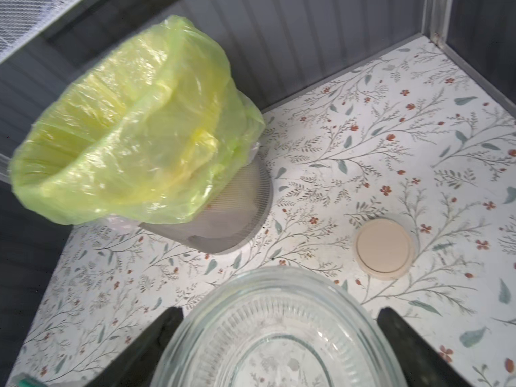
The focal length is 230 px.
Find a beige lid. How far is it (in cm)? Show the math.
Pixel: (383, 244)
Endpoints: (365, 271), (402, 227)
Apparent span = sqrt((402 - 365)^2 + (271 - 227)^2) = 57 px
True span ≈ 7.8 cm
Distance from the camera = focal length * true span / apparent span = 230 * 7.8 / 57 = 31.5 cm
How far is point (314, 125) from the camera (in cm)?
51.1
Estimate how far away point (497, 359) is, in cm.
24.0
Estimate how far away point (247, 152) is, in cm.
32.1
